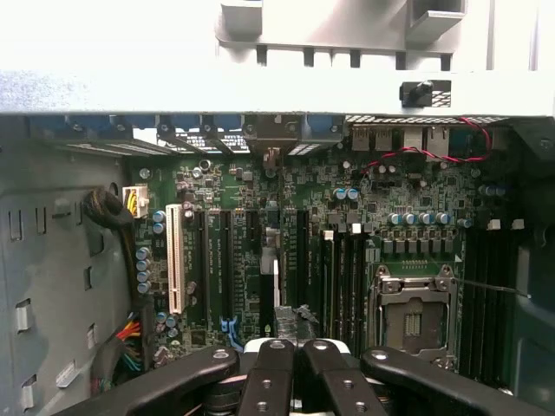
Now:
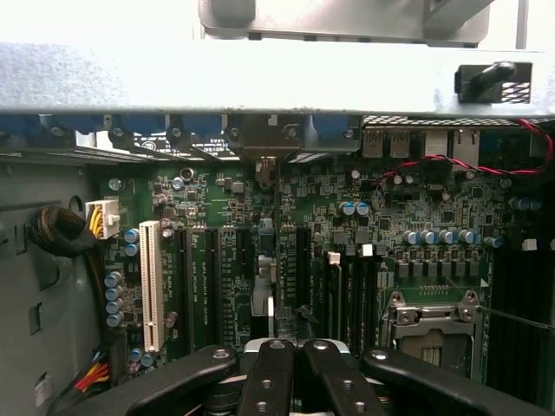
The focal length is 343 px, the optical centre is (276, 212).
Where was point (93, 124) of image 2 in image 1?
[147, 122]
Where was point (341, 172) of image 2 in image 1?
[334, 163]
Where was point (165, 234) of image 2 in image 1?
[186, 215]
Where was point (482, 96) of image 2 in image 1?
[418, 102]
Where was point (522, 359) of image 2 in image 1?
[491, 324]
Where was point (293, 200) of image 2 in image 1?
[294, 187]
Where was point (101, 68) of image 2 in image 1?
[168, 85]
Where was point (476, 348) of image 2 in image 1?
[451, 315]
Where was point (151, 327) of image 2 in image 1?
[175, 293]
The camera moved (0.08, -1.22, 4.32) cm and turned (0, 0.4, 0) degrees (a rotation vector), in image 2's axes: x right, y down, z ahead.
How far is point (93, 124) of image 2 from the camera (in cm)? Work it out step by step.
Match in image 1: (147, 122)
Lens distortion: small
Without the rotation = (147, 122) rotated by (0, -0.4, 0) degrees = (144, 122)
Shift in x = 144 - 93 = 51 px
Pixels from centre = 144 - 276 = -132 px
Depth = (focal length × move right - pixels from centre × move ahead) / shift = (343 × 0.08 - (-132) × 4.32) / 51 = (27.44 - (-570.24)) / 51 = 597.68 / 51 = 11.7 cm
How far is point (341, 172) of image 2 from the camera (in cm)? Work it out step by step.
Match in image 1: (334, 163)
Lens distortion: small
Without the rotation = (334, 163) rotated by (0, -0.4, 0) degrees = (332, 163)
Shift in x = 332 - 341 = -9 px, too small to triangulate
Depth ≈ 23.4 cm
